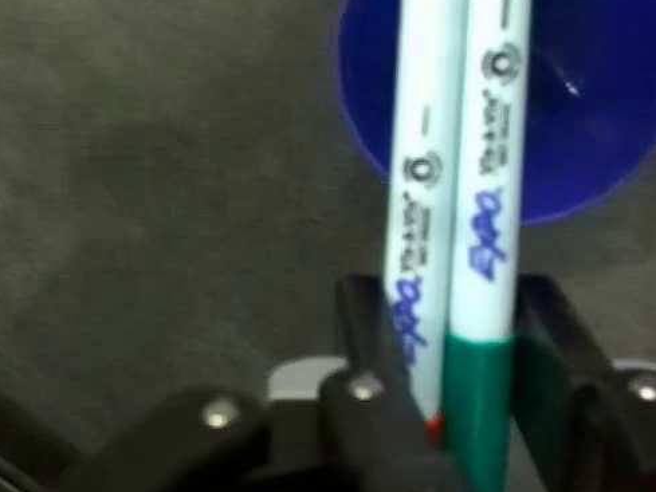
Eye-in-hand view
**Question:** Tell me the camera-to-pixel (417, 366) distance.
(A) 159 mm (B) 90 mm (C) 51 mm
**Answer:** (A) 159 mm

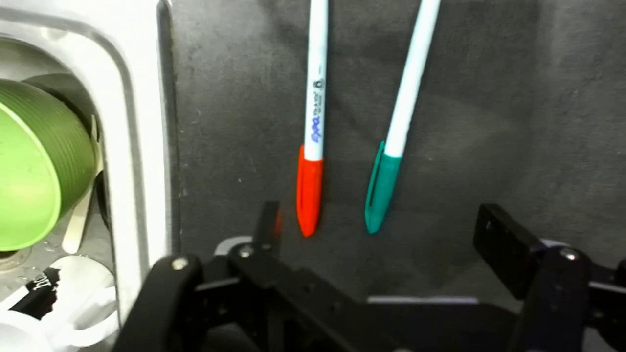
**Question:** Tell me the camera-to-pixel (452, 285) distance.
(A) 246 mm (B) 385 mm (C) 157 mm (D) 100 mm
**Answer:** (A) 246 mm

